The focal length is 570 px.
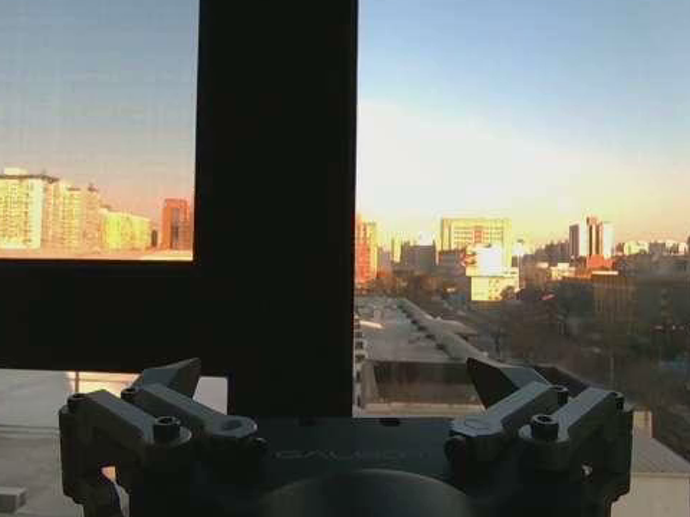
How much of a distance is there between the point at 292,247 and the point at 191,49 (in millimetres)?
391

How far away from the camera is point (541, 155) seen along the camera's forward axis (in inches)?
37.32

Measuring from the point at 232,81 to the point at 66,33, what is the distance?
380 mm

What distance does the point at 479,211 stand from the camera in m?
0.932

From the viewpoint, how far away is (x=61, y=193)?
3.065ft

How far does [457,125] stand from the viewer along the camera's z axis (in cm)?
96.2

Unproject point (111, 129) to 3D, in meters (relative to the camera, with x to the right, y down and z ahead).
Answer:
(-0.418, -0.231, 0.977)

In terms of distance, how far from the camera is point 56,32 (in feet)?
3.219

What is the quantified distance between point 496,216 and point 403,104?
0.240 m

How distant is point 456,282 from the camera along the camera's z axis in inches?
35.13

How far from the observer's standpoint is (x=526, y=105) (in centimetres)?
92.4

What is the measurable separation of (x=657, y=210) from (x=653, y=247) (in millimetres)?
61

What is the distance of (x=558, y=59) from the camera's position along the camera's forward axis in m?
0.903

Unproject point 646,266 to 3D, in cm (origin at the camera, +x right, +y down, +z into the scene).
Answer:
(43.0, 1.1, 83.6)

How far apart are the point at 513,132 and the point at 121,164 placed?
0.669m

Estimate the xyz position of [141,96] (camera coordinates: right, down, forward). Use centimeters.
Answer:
(-35.7, -28.4, 96.0)

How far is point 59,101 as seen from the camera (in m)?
0.974

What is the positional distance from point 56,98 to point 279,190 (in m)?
0.486
